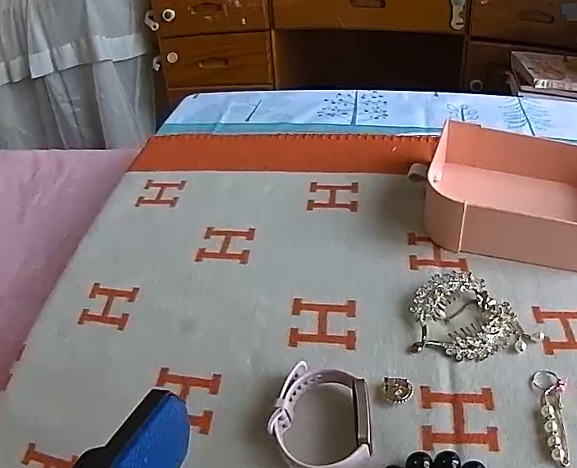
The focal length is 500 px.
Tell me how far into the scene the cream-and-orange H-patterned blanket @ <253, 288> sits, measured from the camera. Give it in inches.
~14.9 in
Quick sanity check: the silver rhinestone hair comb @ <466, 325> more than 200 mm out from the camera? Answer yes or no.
yes
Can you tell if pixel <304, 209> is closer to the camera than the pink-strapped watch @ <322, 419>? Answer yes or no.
no
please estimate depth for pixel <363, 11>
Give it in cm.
~114.6 cm
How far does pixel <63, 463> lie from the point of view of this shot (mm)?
~279 mm
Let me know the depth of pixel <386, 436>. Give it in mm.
~270 mm
